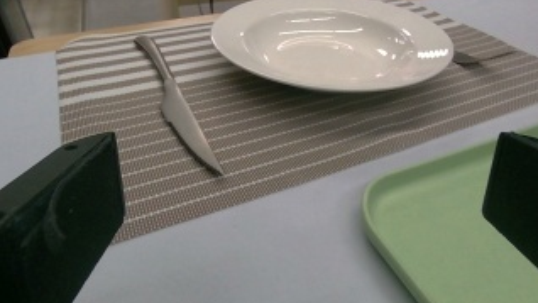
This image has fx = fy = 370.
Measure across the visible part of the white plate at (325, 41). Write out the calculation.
Physical size ~ 20.2 cm
Opposite edges: (214, 42), (450, 42)
Size in pixels = 450 - 214 = 236 px
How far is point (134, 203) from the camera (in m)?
0.21
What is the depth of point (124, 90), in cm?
31.1
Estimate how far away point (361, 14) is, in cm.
38.8
